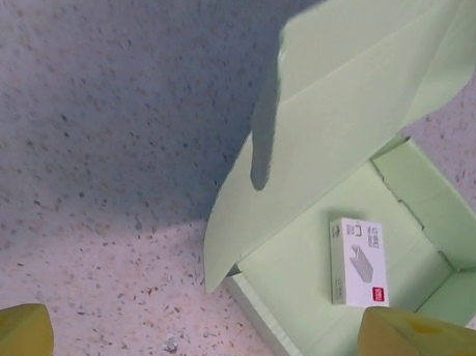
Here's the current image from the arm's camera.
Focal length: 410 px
Given the small white staple box at (359, 285) and the paper box at (370, 60), return the one closer to the camera. Reply in plain English.

The nearer one is the paper box.

